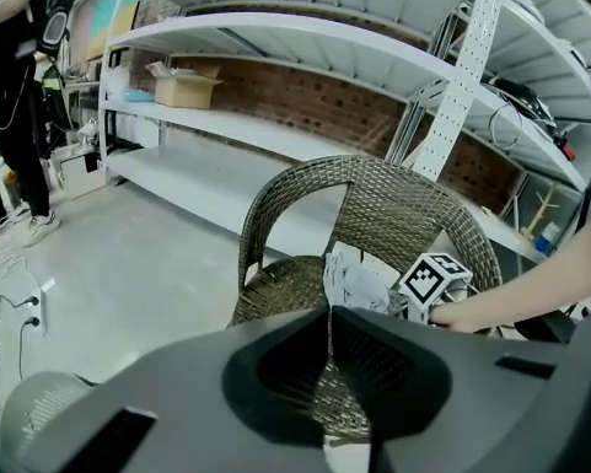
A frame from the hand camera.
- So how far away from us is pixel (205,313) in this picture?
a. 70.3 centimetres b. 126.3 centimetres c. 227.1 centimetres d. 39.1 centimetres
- a
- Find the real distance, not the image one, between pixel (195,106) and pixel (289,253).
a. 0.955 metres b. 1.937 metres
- a
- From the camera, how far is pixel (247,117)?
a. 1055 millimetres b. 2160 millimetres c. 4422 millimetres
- a
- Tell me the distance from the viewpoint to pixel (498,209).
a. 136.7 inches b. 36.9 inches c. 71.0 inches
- b
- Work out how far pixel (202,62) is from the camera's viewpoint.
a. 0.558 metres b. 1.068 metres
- b
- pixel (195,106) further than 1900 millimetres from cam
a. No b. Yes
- a
